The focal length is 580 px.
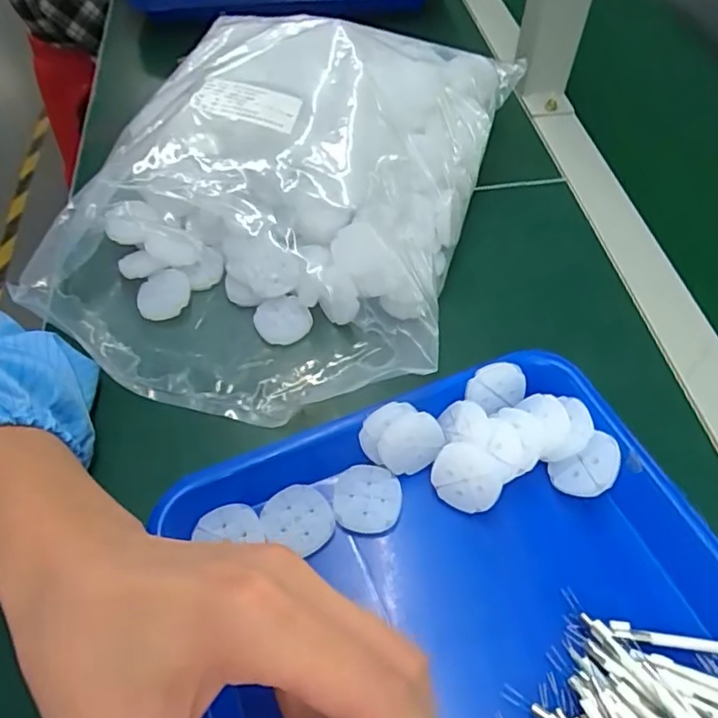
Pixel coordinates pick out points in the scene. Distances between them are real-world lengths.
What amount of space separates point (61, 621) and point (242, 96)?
0.995 ft

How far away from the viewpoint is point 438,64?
43.9 cm

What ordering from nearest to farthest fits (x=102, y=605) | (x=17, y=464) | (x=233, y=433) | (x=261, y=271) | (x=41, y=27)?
(x=102, y=605) → (x=17, y=464) → (x=233, y=433) → (x=261, y=271) → (x=41, y=27)

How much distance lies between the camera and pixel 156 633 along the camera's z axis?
6.53 inches

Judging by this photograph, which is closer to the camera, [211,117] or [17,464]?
[17,464]

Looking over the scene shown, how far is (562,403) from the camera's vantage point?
31.7cm

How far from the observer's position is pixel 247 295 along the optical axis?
1.290 ft

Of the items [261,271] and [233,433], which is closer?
[233,433]

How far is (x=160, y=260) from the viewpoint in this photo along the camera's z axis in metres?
0.402

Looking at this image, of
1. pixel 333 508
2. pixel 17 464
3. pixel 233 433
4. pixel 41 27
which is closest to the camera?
pixel 17 464

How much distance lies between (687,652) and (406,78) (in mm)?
387

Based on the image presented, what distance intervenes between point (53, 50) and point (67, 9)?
4.83 inches

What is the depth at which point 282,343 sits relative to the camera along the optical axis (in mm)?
379

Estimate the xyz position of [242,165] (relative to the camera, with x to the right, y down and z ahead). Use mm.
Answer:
(-66, -109, 326)

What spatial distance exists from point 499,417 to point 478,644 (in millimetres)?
112

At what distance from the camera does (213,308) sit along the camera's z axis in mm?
402

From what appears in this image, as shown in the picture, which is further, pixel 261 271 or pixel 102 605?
pixel 261 271

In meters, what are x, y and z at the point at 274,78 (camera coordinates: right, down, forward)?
(-0.056, -0.187, 0.388)

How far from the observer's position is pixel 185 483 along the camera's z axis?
0.291 m

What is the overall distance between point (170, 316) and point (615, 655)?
0.319 metres

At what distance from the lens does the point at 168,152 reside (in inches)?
12.77

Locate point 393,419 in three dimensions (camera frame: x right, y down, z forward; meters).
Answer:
(0.018, 0.032, 0.301)

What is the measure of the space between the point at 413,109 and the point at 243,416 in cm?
23.8
